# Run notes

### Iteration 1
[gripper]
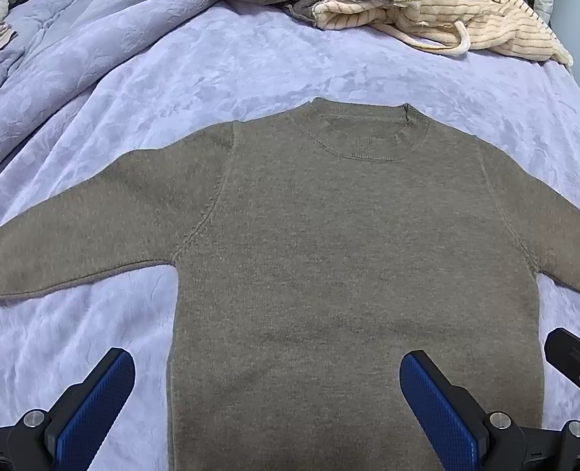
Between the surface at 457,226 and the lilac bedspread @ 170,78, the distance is 17.7 inches.
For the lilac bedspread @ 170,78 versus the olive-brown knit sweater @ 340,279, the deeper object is the lilac bedspread.
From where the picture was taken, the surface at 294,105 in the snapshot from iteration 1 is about 15.7 inches away.
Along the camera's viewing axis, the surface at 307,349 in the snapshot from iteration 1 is 10.8 inches out.

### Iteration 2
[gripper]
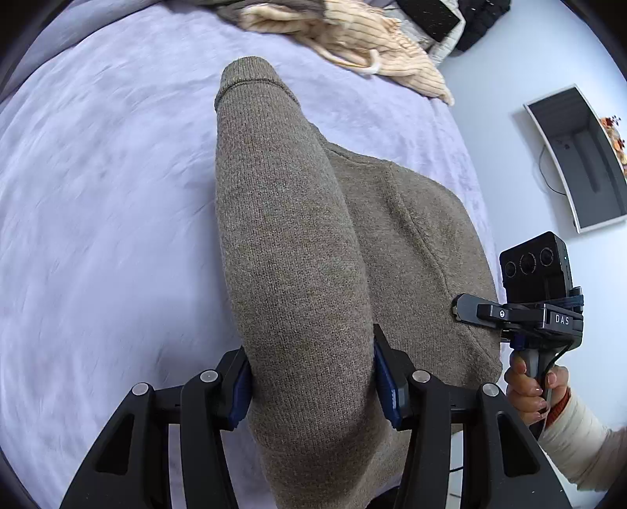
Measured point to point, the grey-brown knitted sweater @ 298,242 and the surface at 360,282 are 1.3 inches apart.
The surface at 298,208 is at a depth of 3.8 inches.
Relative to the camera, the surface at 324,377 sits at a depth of 3.3 inches.
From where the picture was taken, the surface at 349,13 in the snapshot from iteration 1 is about 17.5 inches away.

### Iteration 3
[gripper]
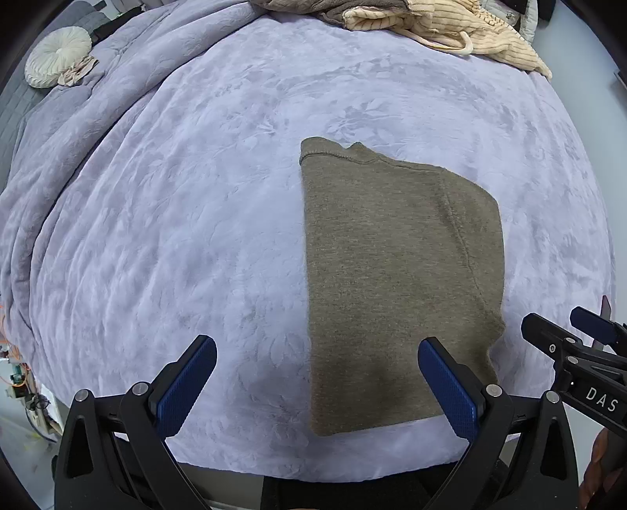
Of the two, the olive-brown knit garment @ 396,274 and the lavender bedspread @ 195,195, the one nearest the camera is the olive-brown knit garment.
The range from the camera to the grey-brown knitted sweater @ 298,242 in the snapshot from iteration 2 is 3.7 inches.
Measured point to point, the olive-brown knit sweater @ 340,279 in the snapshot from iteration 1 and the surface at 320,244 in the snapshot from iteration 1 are 1.6 inches apart.
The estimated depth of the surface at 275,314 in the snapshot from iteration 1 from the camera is 11.3 inches.
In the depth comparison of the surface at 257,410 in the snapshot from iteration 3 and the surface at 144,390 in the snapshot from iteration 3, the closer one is the surface at 144,390 in the snapshot from iteration 3.
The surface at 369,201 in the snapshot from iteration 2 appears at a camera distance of 7.1 inches.
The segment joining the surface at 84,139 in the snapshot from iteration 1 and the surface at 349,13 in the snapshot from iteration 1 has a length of 18.7 inches.
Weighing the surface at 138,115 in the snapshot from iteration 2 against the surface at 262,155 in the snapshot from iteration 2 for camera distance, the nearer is the surface at 262,155 in the snapshot from iteration 2.
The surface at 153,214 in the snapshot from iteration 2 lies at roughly 6.7 inches from the camera.
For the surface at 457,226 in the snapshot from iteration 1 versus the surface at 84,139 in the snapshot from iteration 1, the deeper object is the surface at 84,139 in the snapshot from iteration 1.
